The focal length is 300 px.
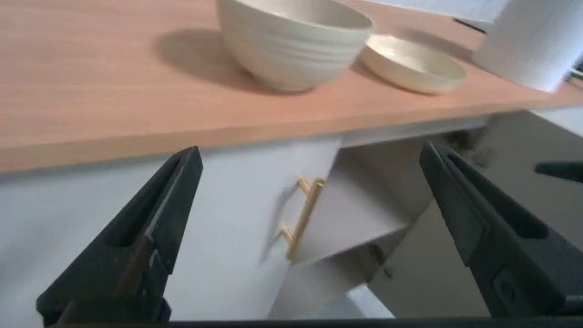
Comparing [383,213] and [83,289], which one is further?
[383,213]

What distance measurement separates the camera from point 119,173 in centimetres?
20.5

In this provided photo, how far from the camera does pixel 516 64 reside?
522 mm

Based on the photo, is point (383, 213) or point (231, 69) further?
point (383, 213)

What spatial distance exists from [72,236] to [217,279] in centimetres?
21.1

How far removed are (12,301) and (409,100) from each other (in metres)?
0.428

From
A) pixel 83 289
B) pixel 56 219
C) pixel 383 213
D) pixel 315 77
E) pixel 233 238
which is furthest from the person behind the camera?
pixel 383 213

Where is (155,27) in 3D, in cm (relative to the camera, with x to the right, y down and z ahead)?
(-15.9, -16.2, 34.3)

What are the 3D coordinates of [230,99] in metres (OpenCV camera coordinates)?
(-0.049, -0.055, 0.243)

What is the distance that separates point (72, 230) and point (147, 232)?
0.190m

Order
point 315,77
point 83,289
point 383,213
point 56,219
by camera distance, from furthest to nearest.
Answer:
1. point 383,213
2. point 315,77
3. point 56,219
4. point 83,289

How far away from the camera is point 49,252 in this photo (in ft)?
0.733

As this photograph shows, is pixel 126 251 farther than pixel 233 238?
No

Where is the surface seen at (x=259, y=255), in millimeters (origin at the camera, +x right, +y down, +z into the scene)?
(-44, 124, 410)

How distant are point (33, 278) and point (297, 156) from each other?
244 millimetres

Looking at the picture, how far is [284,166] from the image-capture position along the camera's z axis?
295 millimetres

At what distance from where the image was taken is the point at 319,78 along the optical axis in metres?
0.262

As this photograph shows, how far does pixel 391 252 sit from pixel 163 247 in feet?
2.635

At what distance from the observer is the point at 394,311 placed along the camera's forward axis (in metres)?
0.839

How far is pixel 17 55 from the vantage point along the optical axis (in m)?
0.215

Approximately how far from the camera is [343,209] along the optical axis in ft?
2.379

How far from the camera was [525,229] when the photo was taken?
82 millimetres
